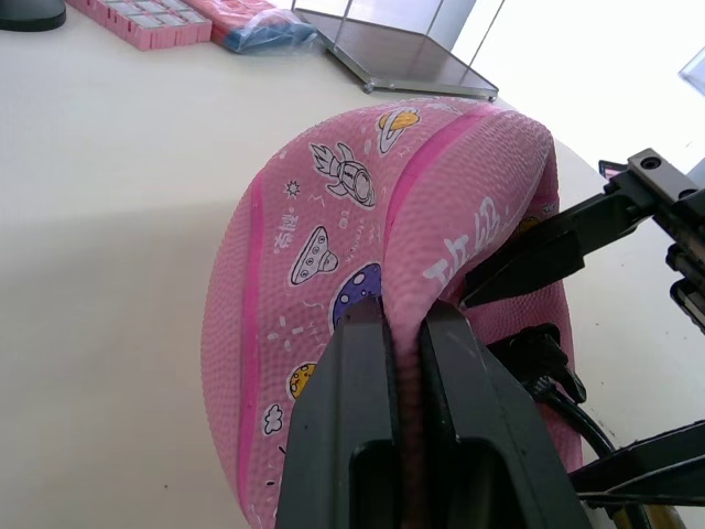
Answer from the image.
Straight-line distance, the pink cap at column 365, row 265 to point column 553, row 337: 11.3 cm.
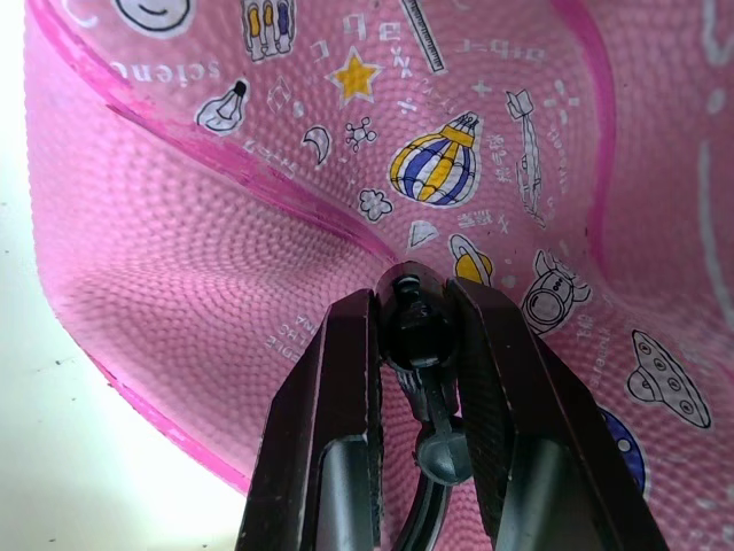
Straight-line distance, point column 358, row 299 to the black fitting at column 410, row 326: 1.2 cm.
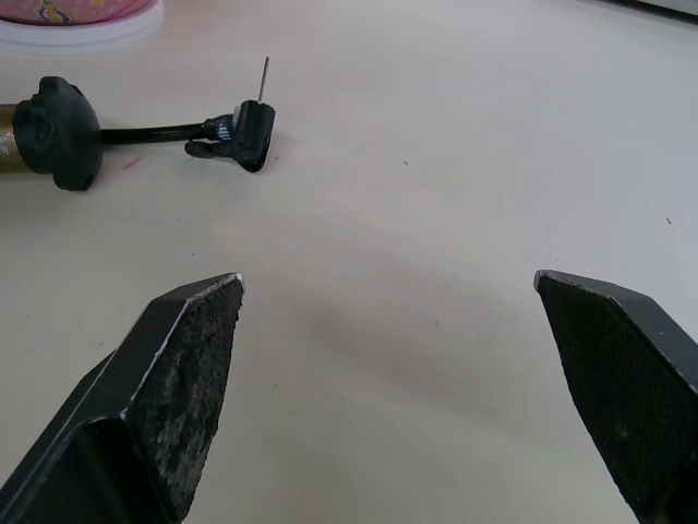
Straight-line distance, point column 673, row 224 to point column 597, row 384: 16.7 cm.
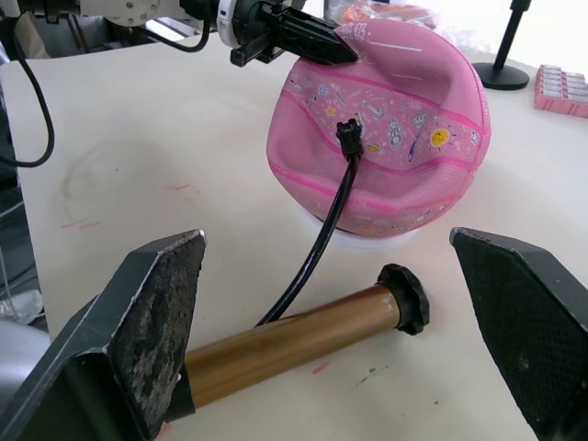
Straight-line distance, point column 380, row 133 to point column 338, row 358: 16.7 cm.
